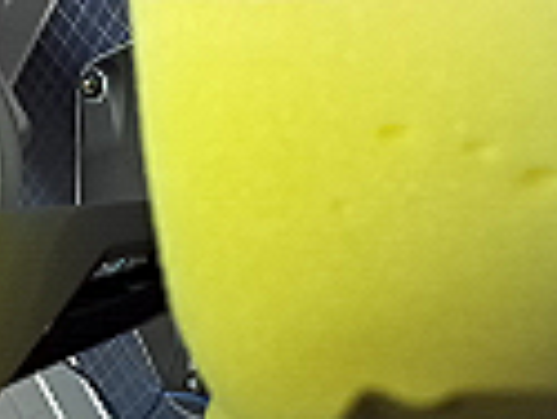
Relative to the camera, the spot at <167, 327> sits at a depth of 20.8 in.
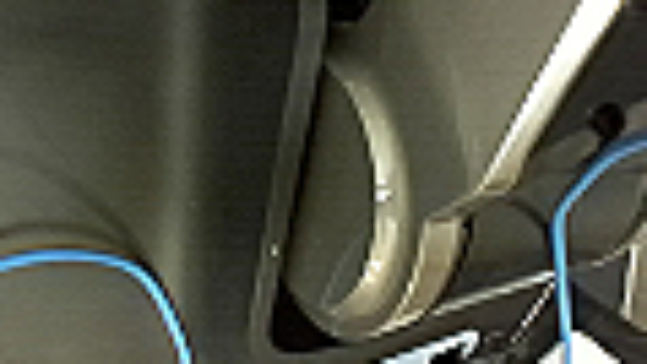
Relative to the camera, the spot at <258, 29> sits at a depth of 7.1 in.
